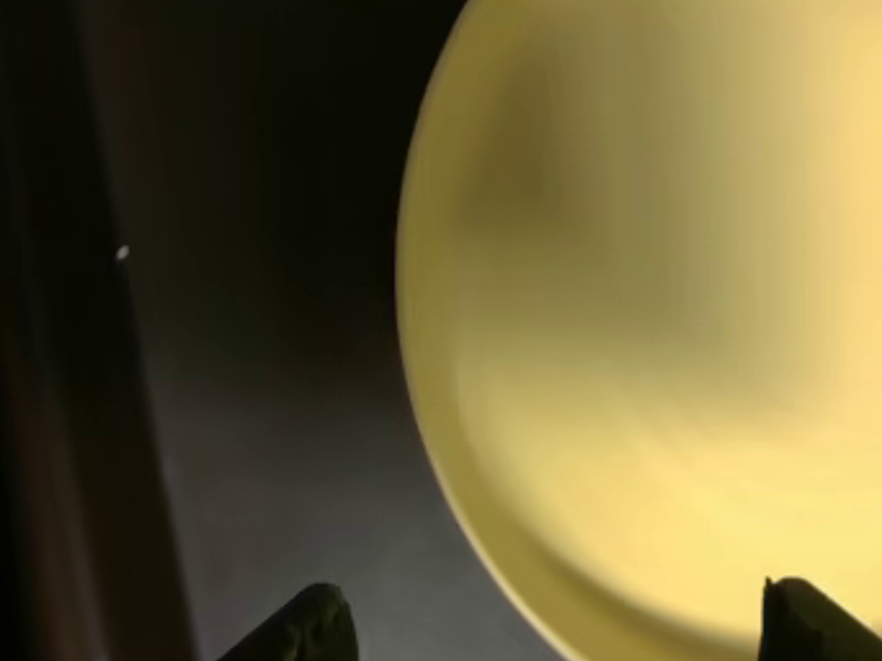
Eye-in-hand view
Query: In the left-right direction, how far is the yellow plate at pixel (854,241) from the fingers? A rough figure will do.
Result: Should be 7 cm to the right.
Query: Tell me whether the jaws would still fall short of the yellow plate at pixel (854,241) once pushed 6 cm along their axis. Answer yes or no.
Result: yes
